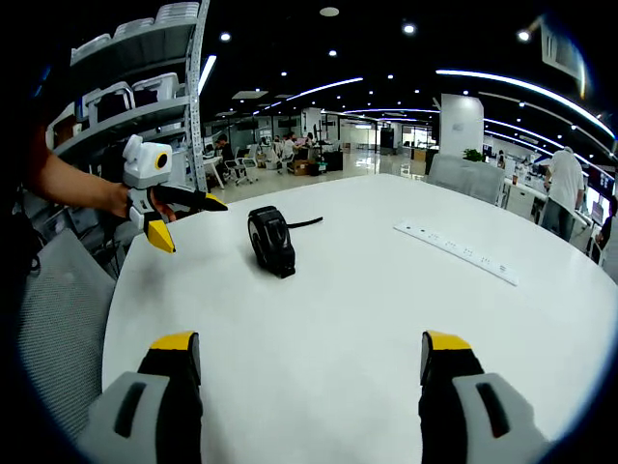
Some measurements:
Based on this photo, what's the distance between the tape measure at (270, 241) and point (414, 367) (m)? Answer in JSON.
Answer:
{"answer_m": 0.23}
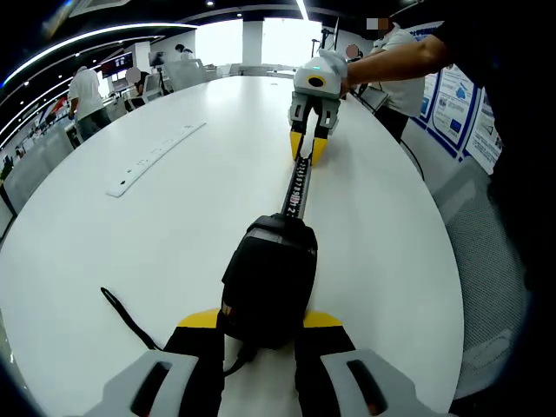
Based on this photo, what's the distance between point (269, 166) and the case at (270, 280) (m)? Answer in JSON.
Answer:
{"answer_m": 0.23}
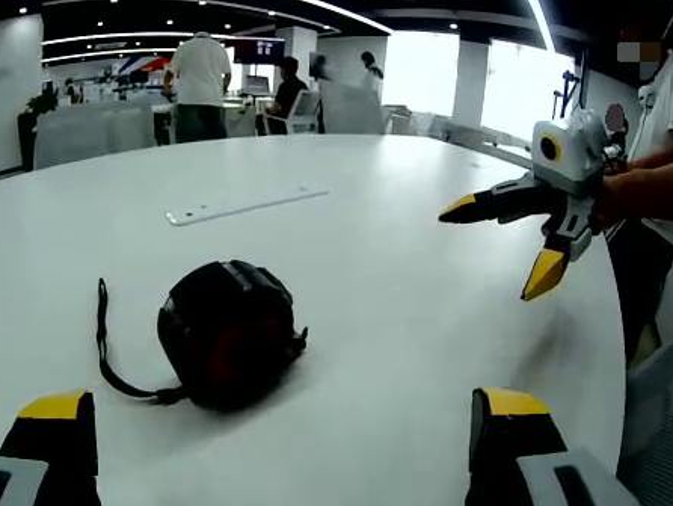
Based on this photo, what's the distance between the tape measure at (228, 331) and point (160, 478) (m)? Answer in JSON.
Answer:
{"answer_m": 0.10}
